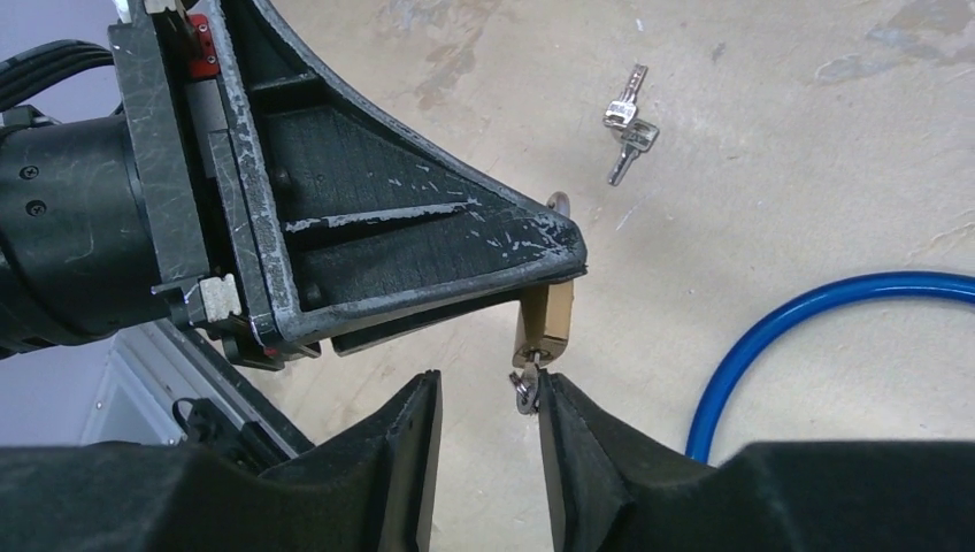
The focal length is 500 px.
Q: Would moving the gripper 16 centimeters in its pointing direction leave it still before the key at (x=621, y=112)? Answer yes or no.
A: Yes.
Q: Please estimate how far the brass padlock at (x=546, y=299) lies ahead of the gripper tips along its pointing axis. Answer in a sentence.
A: The brass padlock at (x=546, y=299) is 1.2 centimeters ahead.
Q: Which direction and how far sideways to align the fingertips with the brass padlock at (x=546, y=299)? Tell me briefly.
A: Estimate: 1.6 centimeters to the right.
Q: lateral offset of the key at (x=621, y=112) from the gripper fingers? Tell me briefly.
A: 7.9 centimeters to the right or so.
